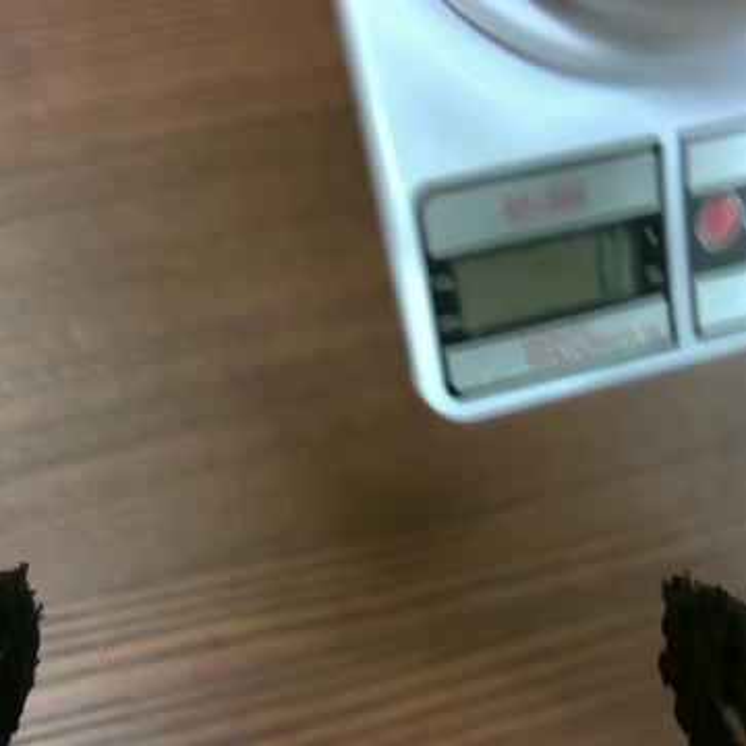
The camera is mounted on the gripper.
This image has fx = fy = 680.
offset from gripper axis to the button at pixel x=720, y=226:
97 millimetres right; 28 millimetres up
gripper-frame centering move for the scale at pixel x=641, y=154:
72 millimetres right; 47 millimetres up
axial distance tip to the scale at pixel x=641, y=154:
109 millimetres
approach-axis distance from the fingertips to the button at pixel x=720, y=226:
110 millimetres
